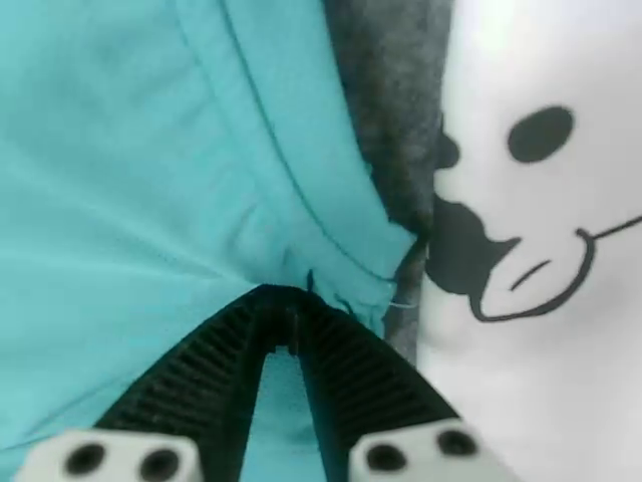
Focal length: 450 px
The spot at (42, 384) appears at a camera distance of 126 millimetres.
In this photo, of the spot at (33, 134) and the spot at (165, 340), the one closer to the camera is the spot at (33, 134).
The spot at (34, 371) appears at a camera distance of 125 millimetres.
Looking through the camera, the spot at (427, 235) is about 104 millimetres away.
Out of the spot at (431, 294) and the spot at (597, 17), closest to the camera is the spot at (597, 17).
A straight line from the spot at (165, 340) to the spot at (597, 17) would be 114 millimetres long.
